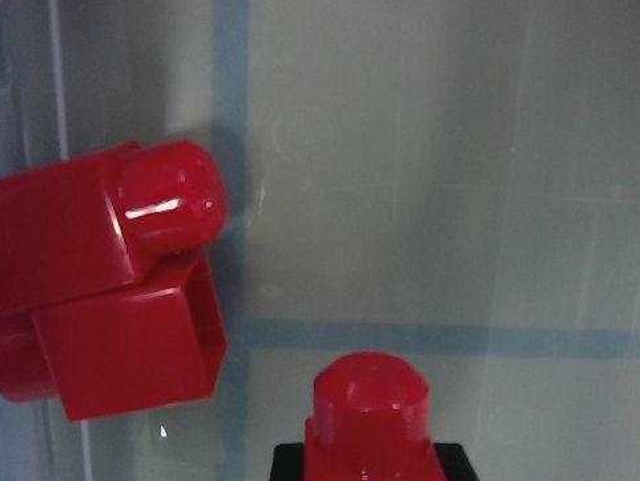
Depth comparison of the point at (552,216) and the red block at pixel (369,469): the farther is the point at (552,216).
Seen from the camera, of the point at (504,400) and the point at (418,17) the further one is the point at (504,400).
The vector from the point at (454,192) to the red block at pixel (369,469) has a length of 0.084 m.
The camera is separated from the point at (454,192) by 0.181 m.
